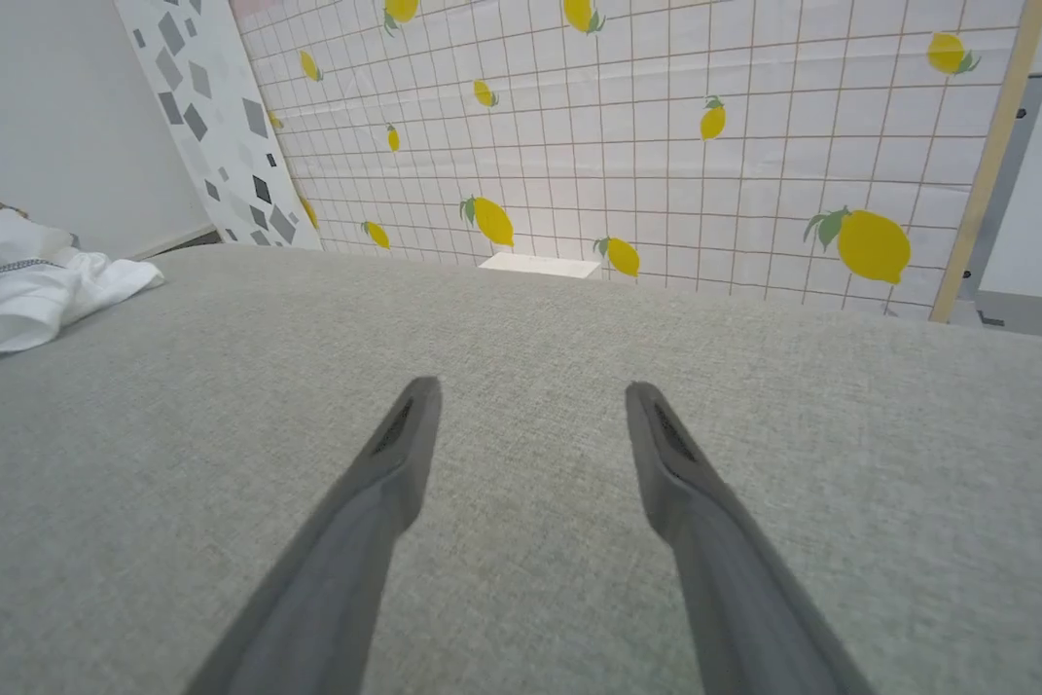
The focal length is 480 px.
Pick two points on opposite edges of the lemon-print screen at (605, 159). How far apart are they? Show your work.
True size ~ 123.4 cm
Edge pixels: (286, 159), (980, 159)
Apparent size = 980 - 286 = 694 px
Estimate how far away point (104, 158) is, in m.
1.521
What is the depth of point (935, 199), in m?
0.537
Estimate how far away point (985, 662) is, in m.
0.087
